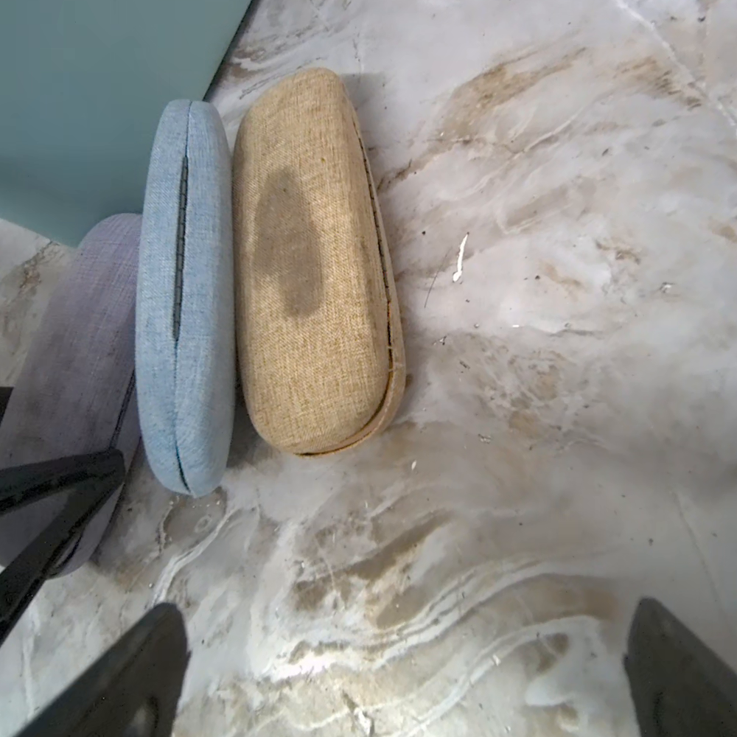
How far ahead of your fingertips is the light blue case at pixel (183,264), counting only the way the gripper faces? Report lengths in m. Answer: 0.11 m.
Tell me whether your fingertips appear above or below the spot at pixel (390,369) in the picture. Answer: In the picture, the fingertips are below the spot at pixel (390,369).
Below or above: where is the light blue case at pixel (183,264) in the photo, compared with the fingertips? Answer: In the photo, the light blue case at pixel (183,264) is above the fingertips.
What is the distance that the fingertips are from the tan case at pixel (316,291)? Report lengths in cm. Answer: roughly 11 cm
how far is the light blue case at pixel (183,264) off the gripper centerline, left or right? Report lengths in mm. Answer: Should be 83 mm left.
